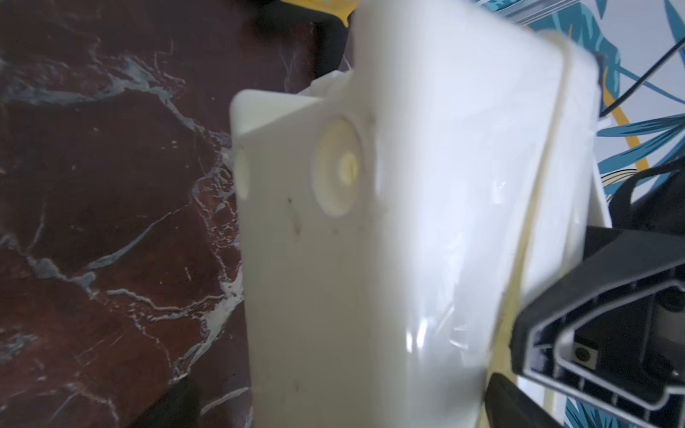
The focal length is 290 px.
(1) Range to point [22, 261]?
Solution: 4.5 inches
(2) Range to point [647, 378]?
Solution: 3.8 inches
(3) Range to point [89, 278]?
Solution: 5.2 inches
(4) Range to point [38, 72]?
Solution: 5.0 inches
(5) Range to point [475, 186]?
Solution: 2.6 inches
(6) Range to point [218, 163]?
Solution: 7.8 inches
